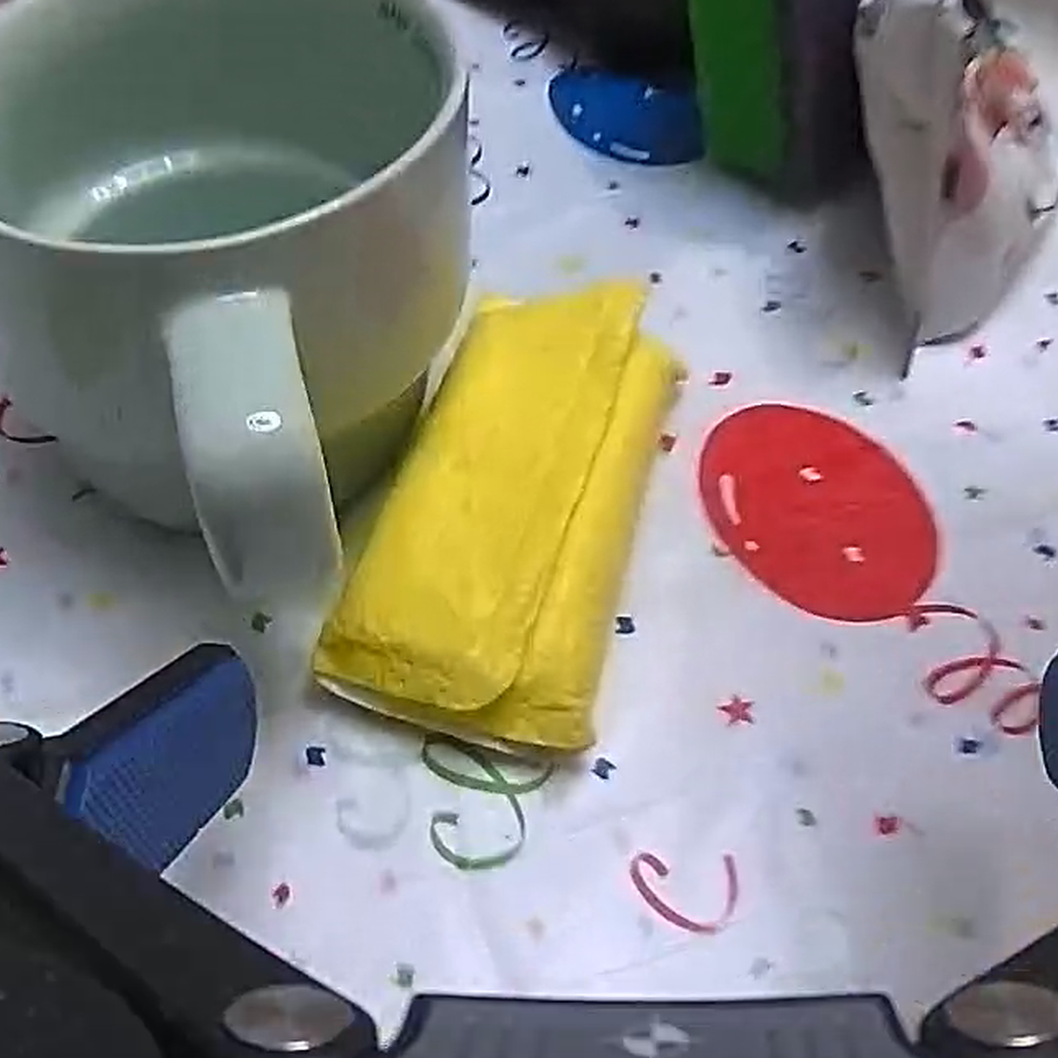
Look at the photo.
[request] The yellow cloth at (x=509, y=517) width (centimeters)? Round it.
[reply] 4
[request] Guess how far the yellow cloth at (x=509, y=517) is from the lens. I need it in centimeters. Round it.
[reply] 19
